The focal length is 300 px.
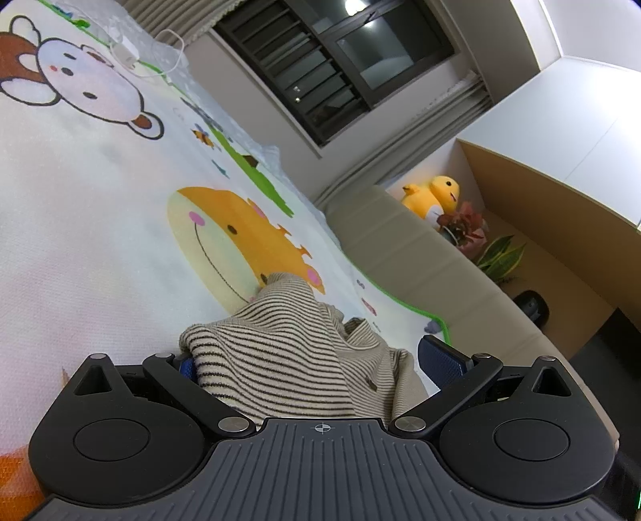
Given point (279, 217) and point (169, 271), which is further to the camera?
point (279, 217)

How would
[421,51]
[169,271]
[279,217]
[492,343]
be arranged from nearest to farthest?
[169,271]
[279,217]
[492,343]
[421,51]

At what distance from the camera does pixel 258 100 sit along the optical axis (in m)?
1.767

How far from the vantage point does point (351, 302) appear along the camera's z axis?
1.862ft

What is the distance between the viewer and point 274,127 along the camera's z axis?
1.892 meters

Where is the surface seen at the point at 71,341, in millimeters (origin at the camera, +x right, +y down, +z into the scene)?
(-92, 28, 79)

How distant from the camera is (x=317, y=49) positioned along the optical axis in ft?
5.721

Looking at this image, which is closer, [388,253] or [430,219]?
[388,253]

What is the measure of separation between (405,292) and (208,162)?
2.311ft

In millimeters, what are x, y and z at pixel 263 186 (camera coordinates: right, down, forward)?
(-121, -168, 611)

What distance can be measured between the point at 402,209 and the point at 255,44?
5.194 ft

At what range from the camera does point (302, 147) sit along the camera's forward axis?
200.5 cm

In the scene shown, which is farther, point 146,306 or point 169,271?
point 169,271

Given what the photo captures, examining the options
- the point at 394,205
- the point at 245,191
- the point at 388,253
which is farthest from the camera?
the point at 394,205

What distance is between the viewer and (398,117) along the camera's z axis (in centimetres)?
201.5

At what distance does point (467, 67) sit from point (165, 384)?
2781 mm

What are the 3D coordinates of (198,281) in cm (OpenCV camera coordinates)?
(-8.1, 1.0, 18.6)

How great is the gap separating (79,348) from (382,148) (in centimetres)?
221.4

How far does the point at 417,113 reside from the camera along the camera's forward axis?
2014 mm

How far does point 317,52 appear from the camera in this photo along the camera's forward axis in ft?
5.780

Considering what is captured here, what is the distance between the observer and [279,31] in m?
1.605

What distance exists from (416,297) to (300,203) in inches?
17.15

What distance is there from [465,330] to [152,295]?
2.430 feet
